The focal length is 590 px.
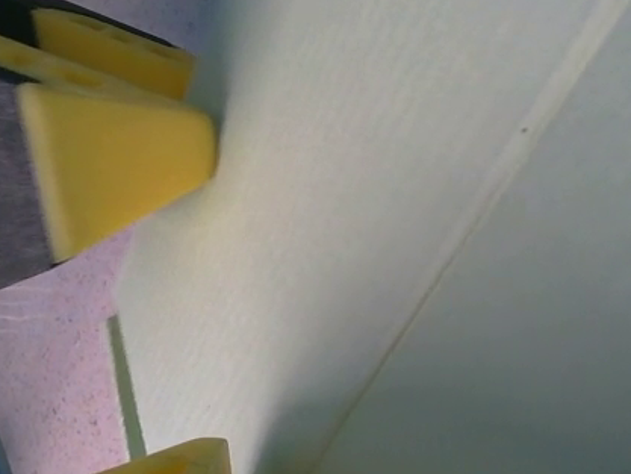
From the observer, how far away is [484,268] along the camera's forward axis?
0.070 meters

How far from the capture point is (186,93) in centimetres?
15.2

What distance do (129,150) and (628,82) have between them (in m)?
0.087

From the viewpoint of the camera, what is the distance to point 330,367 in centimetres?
9.1

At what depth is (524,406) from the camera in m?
0.064

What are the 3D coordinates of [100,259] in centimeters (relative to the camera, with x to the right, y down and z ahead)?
(-10.9, 1.2, 30.0)

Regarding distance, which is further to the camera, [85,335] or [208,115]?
[85,335]

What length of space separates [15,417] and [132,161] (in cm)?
36.9

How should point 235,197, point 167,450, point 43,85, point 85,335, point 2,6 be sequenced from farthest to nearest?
point 85,335 → point 2,6 → point 235,197 → point 43,85 → point 167,450

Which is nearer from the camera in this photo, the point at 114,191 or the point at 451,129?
the point at 451,129

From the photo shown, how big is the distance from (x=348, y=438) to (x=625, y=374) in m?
0.042

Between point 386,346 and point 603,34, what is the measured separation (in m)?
0.046

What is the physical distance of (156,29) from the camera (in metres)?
0.269

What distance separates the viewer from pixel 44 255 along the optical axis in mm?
114

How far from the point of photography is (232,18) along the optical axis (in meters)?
0.134

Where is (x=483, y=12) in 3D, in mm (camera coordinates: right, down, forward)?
(21, -28, 75)

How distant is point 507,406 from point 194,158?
0.084 m

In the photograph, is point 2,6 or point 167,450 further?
point 2,6

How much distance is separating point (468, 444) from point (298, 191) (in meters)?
0.054

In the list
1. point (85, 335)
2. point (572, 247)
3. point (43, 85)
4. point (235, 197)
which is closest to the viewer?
point (572, 247)

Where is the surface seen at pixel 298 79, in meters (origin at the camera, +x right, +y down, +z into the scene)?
(-0.003, -0.029, 0.111)

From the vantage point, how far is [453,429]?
0.231 ft

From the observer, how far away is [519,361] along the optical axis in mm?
65
